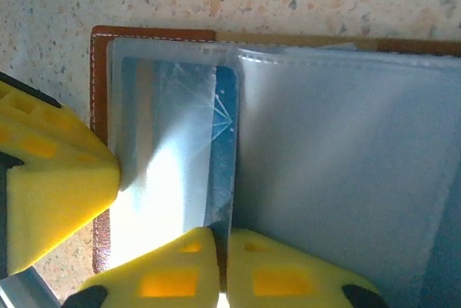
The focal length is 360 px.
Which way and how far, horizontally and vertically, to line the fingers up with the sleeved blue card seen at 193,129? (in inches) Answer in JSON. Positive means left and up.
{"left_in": 0.3, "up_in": 1.0}
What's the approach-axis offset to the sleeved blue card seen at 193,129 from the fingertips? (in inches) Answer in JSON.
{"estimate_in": 0.7}
